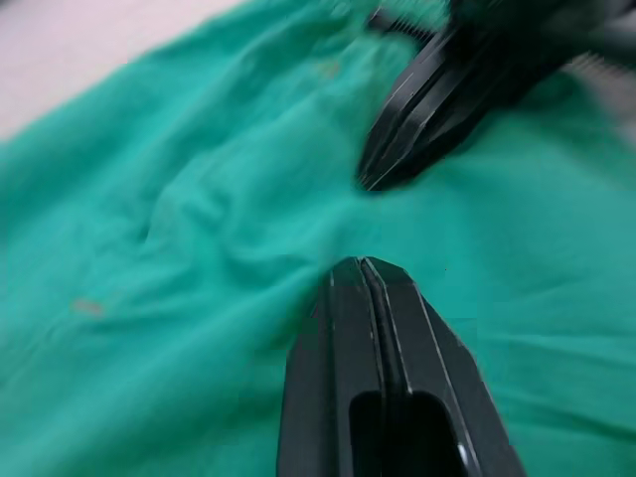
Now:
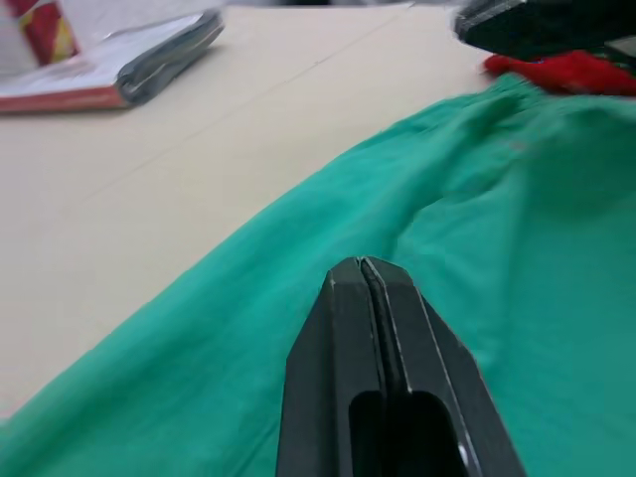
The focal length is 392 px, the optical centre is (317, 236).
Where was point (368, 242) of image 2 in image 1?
[143, 189]
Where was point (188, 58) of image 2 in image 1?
out of view
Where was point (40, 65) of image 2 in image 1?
out of view
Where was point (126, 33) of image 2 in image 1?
out of view
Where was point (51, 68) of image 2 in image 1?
out of view
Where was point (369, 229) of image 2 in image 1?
[147, 174]
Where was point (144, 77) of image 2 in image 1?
out of view
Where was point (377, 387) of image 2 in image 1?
on the gripper
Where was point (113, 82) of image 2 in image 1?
out of view
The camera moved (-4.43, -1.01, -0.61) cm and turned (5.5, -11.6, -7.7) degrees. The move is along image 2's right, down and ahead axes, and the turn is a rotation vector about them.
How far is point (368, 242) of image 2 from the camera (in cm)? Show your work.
Same point in image 1: (143, 189)
Lens distortion: small
Corrected for the turn = (143, 189) rotated by (-5.5, 11.6, 7.7) degrees = (237, 213)
Disparity in x = 237 - 368 = -131 px
Pixels from centre = 237 - 317 = -80 px
Depth = (focal length * move right - pixels from centre * move ahead) / disparity = (392 * (-4.43) - (-80) * (-0.61)) / (-131) = (-1736.56 - 48.8) / (-131) = -1785.36 / (-131) = 13.6 cm
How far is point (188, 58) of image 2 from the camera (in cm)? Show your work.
Same point in image 1: out of view, so can't triangulate
Depth by eye ~ 42.9 cm
